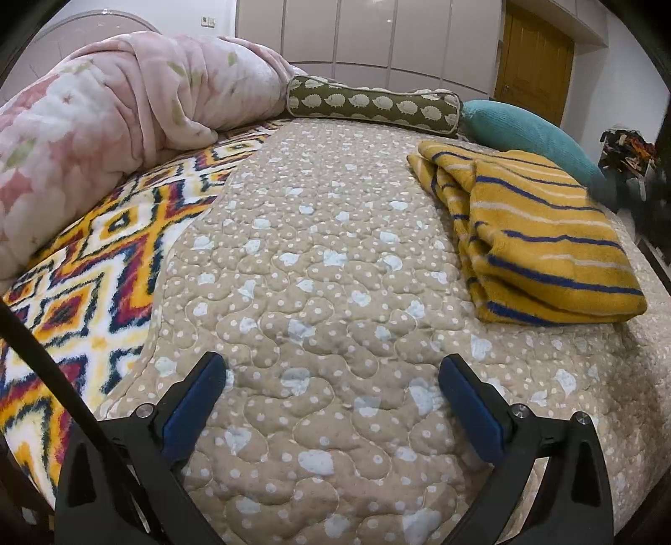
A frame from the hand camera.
| Distance (point (218, 116), point (242, 189)) (inches) | 11.4 |
| which farther point (114, 316) or point (130, 157) | point (130, 157) |
| the quilt at (318, 272) camera depth (inches) | 6.0 |
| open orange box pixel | Not in this picture. |
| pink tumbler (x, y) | Can't see any pink tumbler. |
